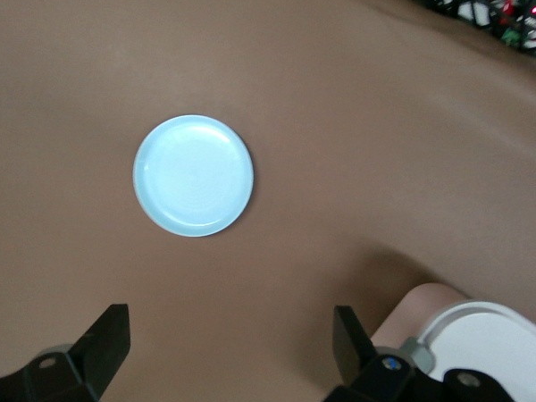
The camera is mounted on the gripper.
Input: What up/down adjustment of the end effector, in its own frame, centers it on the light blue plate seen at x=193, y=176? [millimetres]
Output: Up by 56 mm.
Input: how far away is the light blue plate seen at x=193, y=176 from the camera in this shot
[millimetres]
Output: 541 mm.
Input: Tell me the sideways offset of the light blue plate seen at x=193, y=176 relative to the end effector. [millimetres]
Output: Left by 83 mm.
